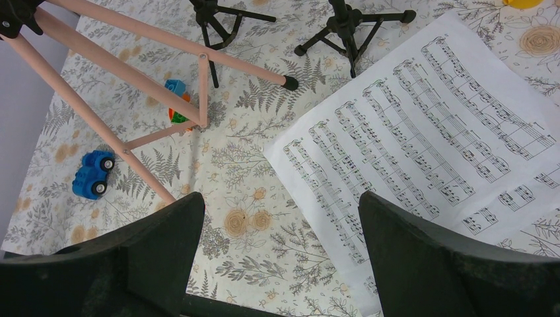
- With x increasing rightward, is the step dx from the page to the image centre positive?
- No.
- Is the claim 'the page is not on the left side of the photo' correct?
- Yes.
